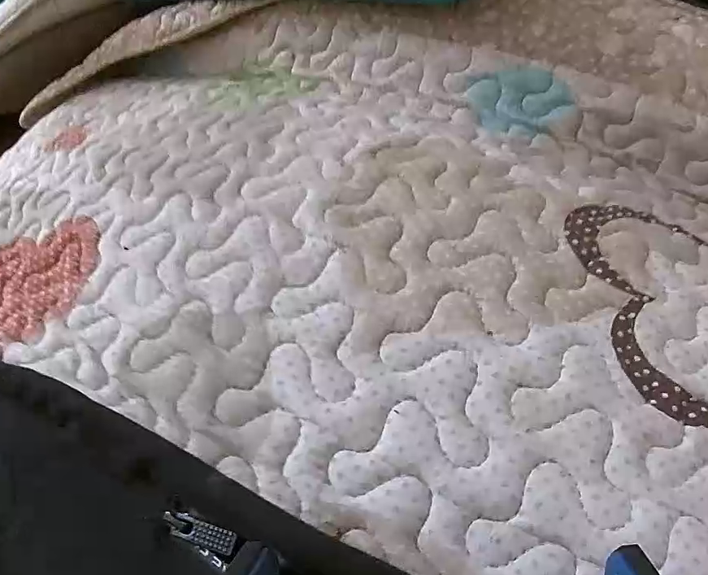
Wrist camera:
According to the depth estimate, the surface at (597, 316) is 16cm from the camera.
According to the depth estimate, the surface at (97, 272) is 21cm from the camera.
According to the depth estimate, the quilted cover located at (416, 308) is 18cm from the camera.
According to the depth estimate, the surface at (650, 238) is 19cm from the camera.
